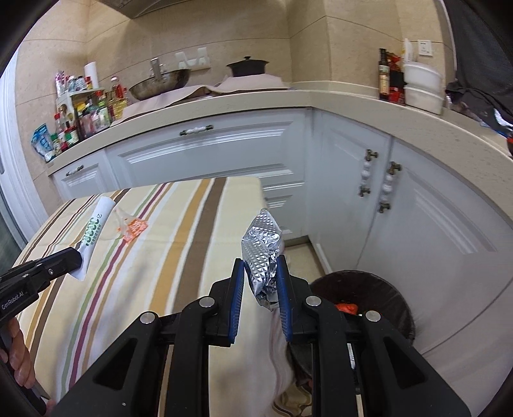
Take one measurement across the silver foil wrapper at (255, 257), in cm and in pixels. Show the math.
Actual size ~ 2.2 cm
Opposite edges: (242, 256), (276, 260)
Apparent size = sqrt((276 - 242)**2 + (260 - 256)**2) = 34 px
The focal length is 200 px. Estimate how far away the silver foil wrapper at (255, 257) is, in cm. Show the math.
Distance = focal length * actual size / apparent size = 200 * 2.2 / 34 = 12.9 cm
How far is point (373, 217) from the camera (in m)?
0.429
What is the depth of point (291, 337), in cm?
6.4
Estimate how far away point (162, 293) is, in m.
0.203
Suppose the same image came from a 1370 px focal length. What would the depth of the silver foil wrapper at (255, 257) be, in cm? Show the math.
Distance = focal length * actual size / apparent size = 1370 * 2.2 / 34 = 88.6 cm
